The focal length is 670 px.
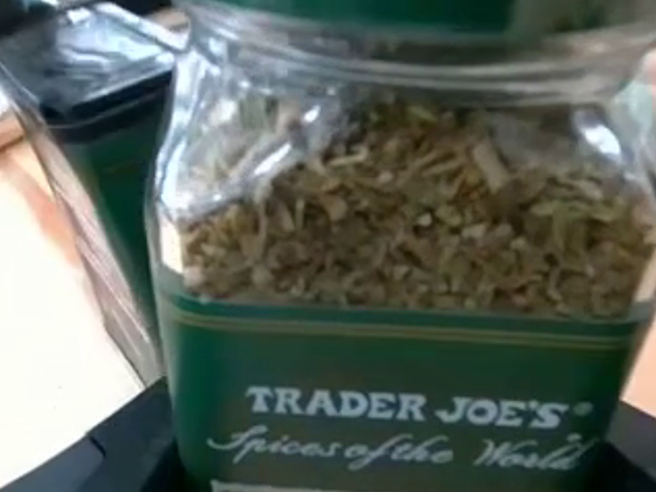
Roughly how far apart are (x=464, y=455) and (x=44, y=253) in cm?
18.9

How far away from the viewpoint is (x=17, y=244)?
227 mm

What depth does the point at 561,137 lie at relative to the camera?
0.176 ft

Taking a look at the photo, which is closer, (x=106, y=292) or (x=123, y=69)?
(x=123, y=69)

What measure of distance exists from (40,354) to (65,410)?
2.5cm

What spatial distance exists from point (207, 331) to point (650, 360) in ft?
0.410

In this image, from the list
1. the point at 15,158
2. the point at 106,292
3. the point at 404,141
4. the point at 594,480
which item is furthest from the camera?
the point at 15,158

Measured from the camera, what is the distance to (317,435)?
0.064 m

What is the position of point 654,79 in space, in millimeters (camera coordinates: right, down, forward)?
(123, -63, 259)

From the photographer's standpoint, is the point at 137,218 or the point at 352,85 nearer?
the point at 352,85

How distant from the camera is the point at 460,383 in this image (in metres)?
0.061

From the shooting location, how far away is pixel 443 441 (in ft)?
0.211

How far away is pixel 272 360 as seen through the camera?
0.060 metres

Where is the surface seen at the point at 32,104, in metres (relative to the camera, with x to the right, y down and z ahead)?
(-0.047, -0.022, 0.105)

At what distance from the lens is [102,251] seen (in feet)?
0.387

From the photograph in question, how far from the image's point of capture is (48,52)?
0.385 feet

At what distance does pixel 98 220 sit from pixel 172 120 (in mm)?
51

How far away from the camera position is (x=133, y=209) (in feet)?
0.343

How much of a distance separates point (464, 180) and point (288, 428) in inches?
1.15

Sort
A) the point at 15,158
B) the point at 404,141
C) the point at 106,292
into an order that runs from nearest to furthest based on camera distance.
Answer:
the point at 404,141 → the point at 106,292 → the point at 15,158

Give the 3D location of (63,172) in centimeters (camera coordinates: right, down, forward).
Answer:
(-4.4, -1.2, 11.1)
